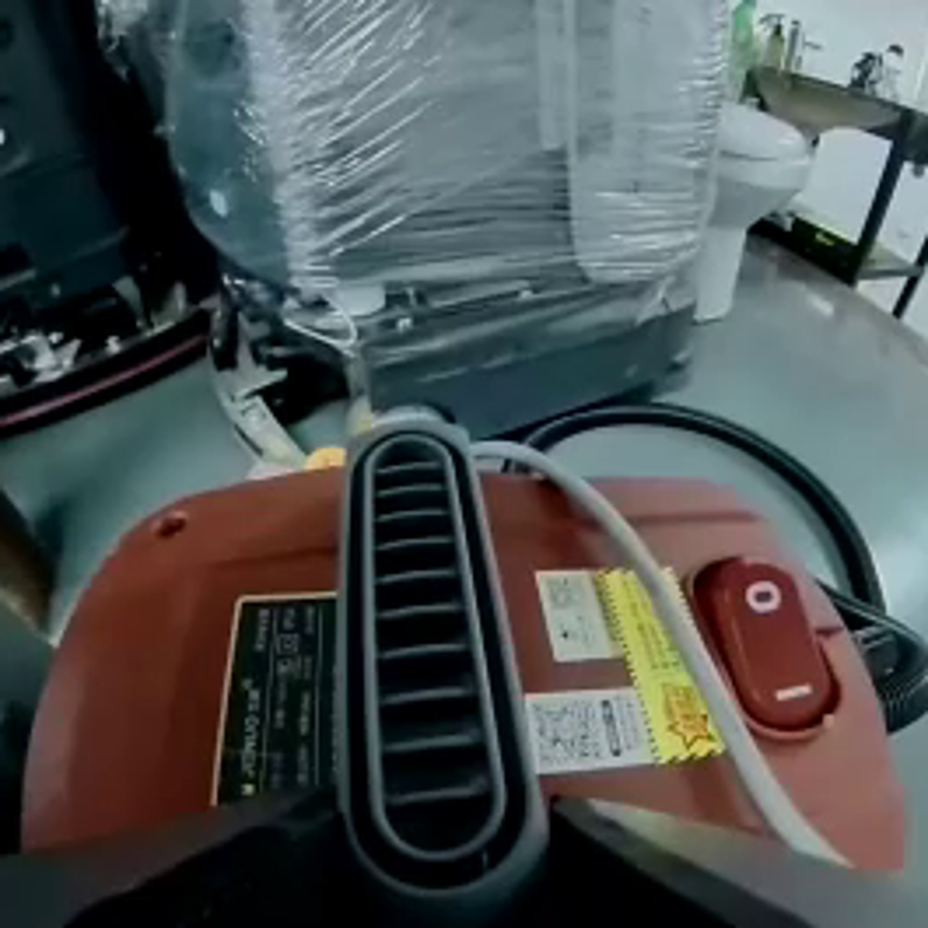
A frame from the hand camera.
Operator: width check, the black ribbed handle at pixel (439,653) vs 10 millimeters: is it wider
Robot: yes
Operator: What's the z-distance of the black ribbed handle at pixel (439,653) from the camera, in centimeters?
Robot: 9.6 centimeters
